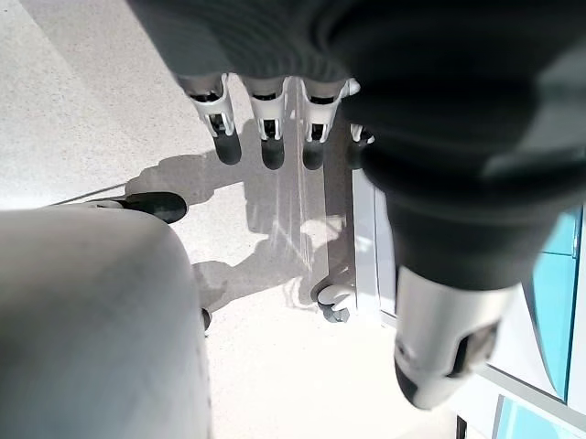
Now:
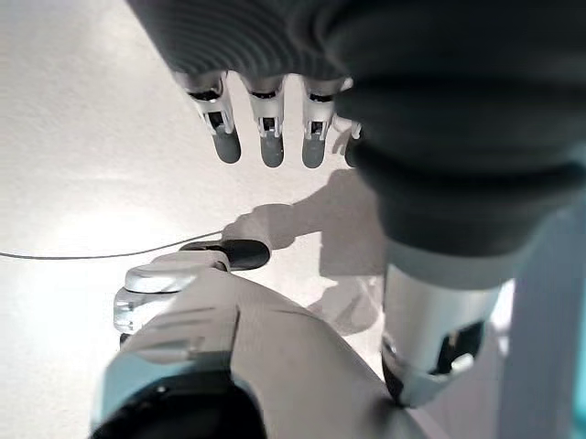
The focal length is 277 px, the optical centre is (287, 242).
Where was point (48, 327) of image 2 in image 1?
out of view
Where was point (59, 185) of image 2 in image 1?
out of view
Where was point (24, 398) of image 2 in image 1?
out of view
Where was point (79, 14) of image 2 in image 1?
out of view
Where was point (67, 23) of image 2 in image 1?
out of view
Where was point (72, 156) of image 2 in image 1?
out of view
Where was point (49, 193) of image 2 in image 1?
out of view
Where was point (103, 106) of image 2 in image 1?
out of view
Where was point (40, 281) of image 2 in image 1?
out of view
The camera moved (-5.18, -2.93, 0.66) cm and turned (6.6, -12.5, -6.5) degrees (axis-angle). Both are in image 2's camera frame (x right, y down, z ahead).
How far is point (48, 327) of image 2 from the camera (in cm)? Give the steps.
Match in image 1: out of view, so can't triangulate
Depth ≈ 60.1 cm
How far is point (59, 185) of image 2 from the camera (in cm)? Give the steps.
Match in image 1: out of view, so can't triangulate
Depth ≈ 58.5 cm
